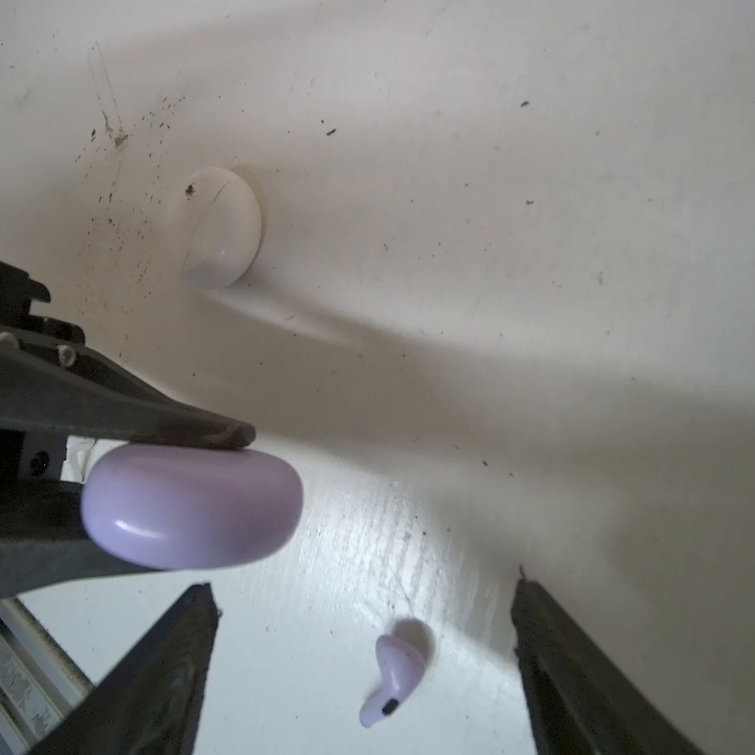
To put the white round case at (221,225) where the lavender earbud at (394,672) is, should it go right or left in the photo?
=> right
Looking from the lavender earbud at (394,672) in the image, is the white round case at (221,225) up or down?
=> up
